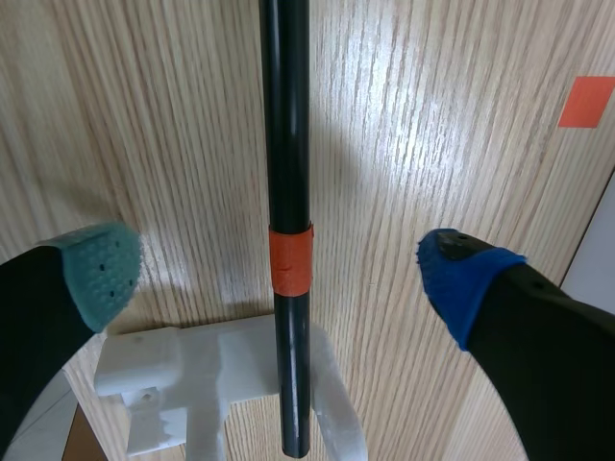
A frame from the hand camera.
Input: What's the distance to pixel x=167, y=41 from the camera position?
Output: 9.6 centimeters.
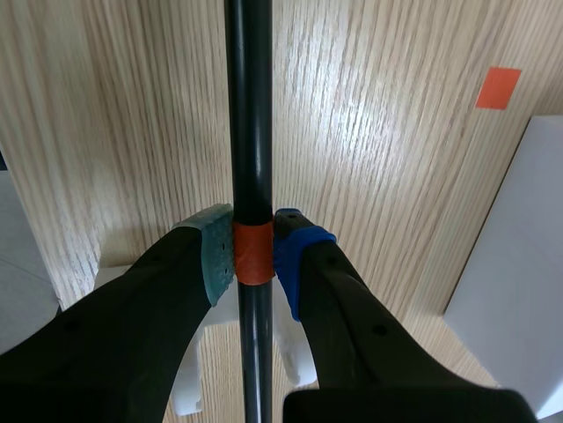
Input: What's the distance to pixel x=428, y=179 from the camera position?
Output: 17.9 centimeters.
